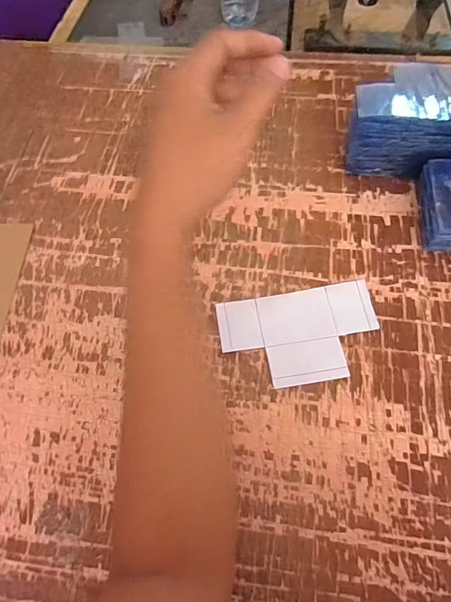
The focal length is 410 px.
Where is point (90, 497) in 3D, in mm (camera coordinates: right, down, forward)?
(-128, 186, 390)

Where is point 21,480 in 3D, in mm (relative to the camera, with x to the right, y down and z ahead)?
(-199, 175, 402)

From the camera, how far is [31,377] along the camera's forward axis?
1.462 ft

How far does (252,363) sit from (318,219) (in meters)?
0.21

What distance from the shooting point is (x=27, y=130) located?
614 mm

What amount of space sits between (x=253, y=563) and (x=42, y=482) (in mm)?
213

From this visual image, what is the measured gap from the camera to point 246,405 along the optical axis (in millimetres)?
421

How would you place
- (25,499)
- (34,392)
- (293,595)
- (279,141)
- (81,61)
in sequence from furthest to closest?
(81,61), (279,141), (34,392), (25,499), (293,595)

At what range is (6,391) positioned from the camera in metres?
0.44

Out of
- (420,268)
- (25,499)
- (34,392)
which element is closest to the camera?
(25,499)

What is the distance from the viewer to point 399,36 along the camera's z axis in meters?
0.69

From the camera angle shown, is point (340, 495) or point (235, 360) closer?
point (340, 495)

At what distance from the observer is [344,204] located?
535 millimetres

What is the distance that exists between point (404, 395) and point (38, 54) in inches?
30.98

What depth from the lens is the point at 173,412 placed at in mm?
286

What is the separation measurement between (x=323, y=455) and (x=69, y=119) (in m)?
0.58

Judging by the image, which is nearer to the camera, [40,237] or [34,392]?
[34,392]

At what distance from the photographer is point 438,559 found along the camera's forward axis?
353 mm

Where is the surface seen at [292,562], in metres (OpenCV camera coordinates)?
(0.058, 0.228, 0.359)

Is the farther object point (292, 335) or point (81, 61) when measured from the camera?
point (81, 61)

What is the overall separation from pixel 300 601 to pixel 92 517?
19.8 cm

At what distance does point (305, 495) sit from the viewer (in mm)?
381

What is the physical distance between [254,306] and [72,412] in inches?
8.80
